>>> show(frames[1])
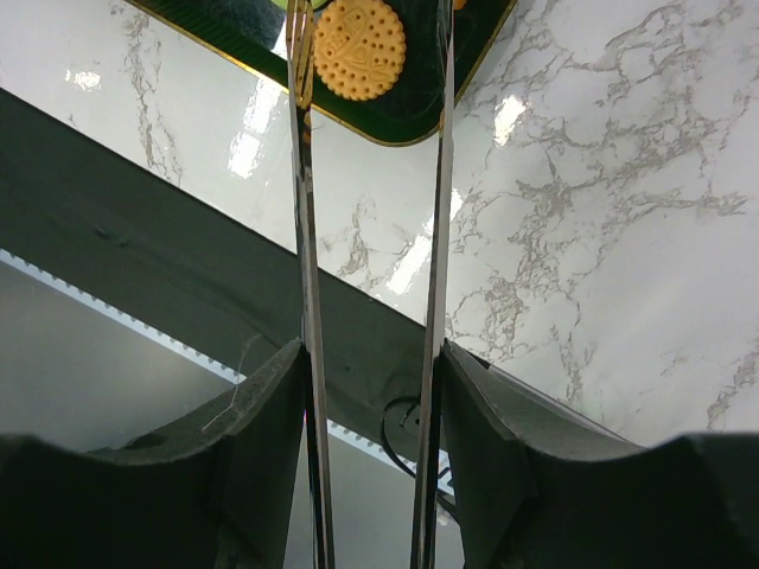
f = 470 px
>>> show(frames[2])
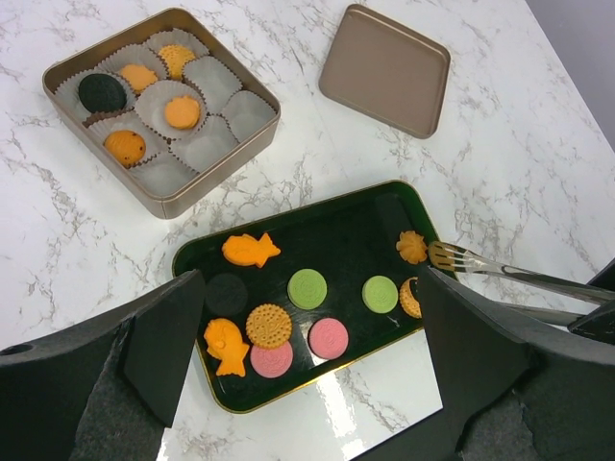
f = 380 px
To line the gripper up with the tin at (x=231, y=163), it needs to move 9 cm left.
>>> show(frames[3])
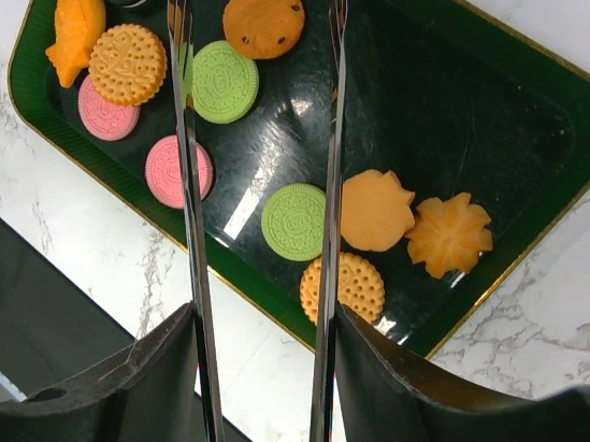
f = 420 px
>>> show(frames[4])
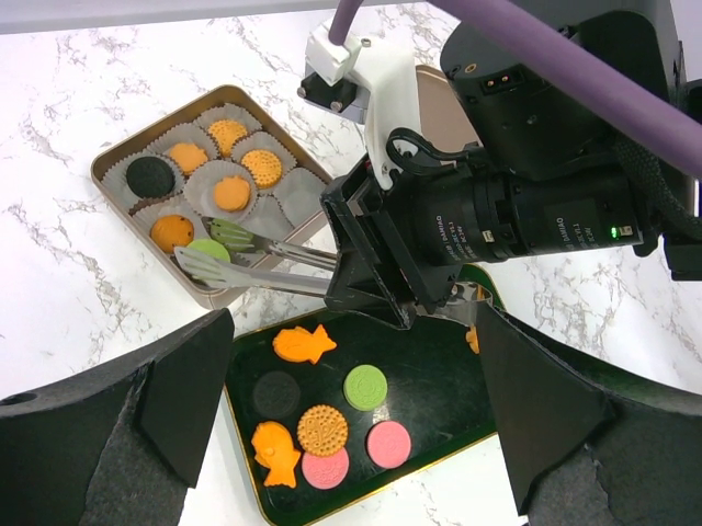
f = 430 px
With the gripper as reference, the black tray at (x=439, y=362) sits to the right.
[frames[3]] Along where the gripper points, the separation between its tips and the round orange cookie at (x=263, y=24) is 16 cm.
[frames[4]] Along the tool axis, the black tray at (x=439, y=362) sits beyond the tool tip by 14 cm.
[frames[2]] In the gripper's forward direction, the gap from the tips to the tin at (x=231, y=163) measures 25 cm.
